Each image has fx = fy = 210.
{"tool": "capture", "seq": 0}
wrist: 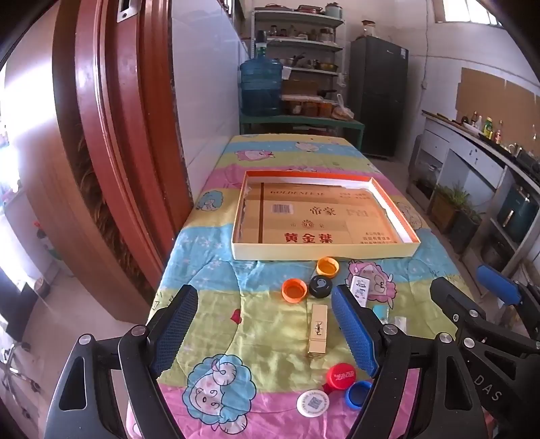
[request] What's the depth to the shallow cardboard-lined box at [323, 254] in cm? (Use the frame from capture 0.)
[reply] 28.2 centimetres
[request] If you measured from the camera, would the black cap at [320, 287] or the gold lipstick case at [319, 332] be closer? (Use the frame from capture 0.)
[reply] the gold lipstick case
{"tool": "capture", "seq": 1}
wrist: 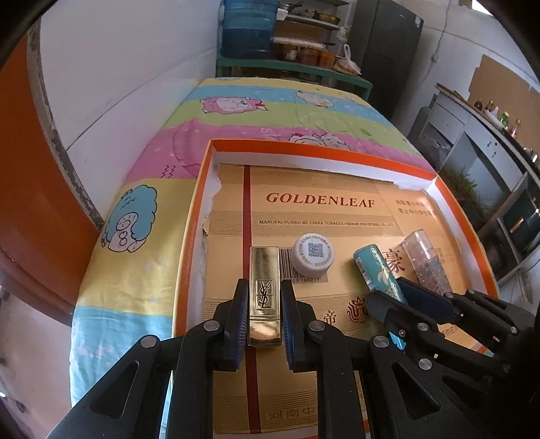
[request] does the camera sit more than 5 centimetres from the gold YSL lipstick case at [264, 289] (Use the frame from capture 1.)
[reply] yep
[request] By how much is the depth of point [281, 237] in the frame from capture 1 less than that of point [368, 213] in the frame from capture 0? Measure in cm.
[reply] 21.7 centimetres
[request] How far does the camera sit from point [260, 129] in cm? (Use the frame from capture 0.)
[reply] 188.0 centimetres
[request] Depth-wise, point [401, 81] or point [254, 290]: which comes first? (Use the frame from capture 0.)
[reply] point [254, 290]
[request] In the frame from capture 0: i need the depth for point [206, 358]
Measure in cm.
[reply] 18.4 centimetres
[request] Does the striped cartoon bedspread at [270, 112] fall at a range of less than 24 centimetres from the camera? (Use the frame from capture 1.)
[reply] nope
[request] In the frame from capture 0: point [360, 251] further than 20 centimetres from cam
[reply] yep
